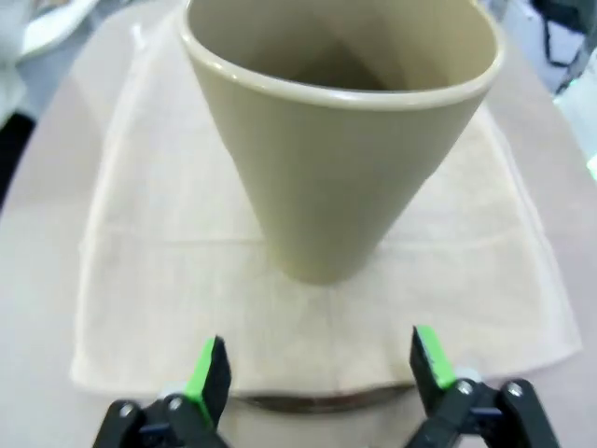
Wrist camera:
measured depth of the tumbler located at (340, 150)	71mm.
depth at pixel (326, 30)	111mm.
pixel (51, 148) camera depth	268mm.
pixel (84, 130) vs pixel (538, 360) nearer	Pixel (538, 360).
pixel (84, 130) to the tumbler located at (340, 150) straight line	310mm.
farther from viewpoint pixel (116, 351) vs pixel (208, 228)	Pixel (208, 228).
